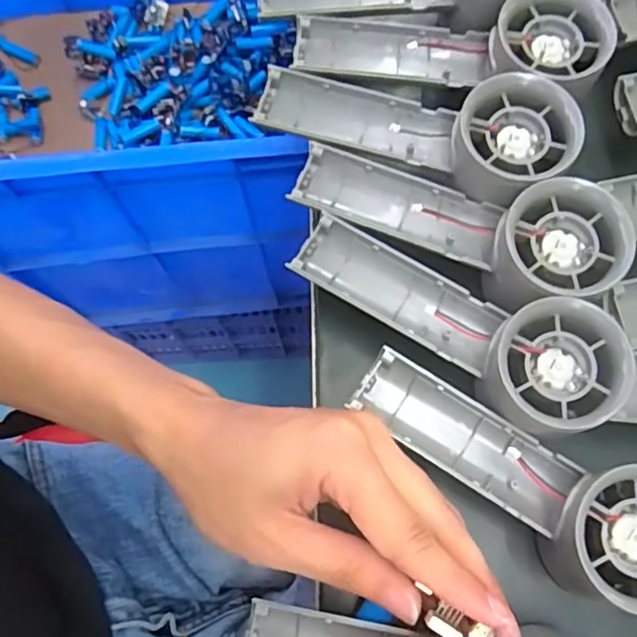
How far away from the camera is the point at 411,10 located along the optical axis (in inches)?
13.72

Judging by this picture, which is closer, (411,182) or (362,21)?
(411,182)

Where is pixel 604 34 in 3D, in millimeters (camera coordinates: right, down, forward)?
(142, -139, 305)

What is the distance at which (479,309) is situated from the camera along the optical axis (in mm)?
288

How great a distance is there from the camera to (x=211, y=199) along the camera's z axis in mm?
550

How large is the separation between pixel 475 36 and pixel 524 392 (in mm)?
198

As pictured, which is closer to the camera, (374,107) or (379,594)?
(379,594)

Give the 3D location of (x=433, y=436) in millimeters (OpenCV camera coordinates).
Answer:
(54, 56, 276)

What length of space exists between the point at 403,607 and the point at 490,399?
4.07 inches

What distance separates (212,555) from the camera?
423 millimetres

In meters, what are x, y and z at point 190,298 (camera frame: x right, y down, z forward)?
(-0.151, -0.020, 0.744)

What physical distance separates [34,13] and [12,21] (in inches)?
1.21

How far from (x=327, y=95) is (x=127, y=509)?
300 mm

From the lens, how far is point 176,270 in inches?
26.11

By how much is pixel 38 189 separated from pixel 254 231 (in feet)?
0.620

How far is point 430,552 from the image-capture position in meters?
0.202

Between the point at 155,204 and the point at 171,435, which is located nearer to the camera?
the point at 171,435

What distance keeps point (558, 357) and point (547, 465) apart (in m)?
0.049

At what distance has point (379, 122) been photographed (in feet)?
1.090

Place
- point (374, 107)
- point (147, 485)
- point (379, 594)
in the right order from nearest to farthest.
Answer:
point (379, 594), point (374, 107), point (147, 485)

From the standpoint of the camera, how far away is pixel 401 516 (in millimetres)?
205

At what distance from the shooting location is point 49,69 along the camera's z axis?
880 mm

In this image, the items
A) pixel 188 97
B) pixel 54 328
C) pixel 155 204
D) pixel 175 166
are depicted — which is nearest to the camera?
pixel 54 328
